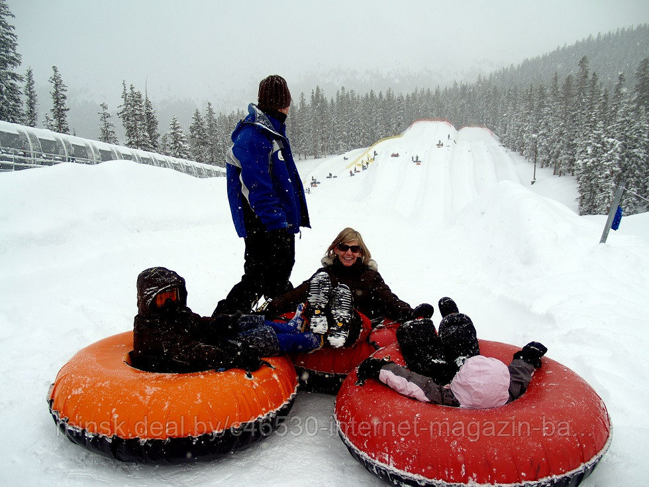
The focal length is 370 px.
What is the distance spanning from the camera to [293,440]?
240 centimetres

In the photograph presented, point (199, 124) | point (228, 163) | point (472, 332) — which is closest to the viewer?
point (472, 332)

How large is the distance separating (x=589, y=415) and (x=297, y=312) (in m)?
1.92

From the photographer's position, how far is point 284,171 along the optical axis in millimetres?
3045

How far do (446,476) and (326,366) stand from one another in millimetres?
1230

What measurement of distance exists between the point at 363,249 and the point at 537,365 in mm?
1664

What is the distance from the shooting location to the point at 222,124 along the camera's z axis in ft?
232

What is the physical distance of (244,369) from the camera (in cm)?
229

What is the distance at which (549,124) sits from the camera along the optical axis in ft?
152

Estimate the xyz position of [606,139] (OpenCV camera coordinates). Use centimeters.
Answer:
(2348, -864, 3086)

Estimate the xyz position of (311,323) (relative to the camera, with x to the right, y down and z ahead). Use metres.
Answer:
(-0.10, 0.60, 2.77)

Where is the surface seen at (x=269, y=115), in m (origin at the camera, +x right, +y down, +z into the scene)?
(-0.45, -1.04, 3.02)

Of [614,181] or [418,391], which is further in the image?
[614,181]

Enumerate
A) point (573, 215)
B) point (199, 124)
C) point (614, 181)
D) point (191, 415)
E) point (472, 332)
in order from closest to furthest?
point (191, 415) < point (472, 332) < point (573, 215) < point (614, 181) < point (199, 124)

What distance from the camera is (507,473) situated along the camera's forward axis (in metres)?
1.69

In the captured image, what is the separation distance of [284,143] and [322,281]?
1200mm

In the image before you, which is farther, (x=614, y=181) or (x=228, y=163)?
(x=614, y=181)

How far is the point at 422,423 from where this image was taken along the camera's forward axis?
1.87 meters

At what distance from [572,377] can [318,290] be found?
5.91 ft

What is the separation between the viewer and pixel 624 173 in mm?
29594

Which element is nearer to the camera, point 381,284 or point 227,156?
point 227,156

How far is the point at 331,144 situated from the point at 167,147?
32424 mm

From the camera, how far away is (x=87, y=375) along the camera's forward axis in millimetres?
2180
